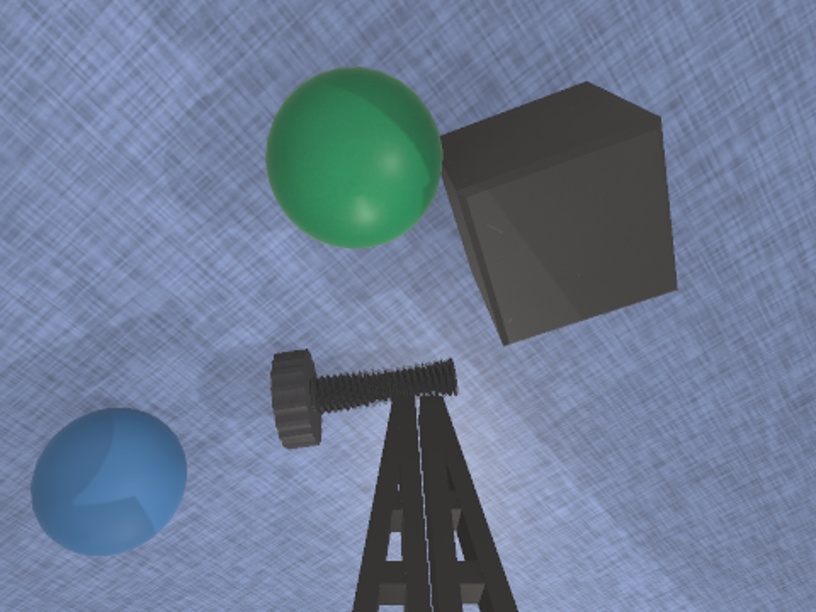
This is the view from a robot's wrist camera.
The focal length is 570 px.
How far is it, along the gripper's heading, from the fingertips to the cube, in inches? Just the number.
1.2
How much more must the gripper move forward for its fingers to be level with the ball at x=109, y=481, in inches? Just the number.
0.6
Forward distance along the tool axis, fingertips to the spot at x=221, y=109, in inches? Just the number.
2.7
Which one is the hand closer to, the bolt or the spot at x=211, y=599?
bolt
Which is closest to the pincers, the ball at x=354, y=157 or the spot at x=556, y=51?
ball at x=354, y=157
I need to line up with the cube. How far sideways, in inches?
right by 1.2
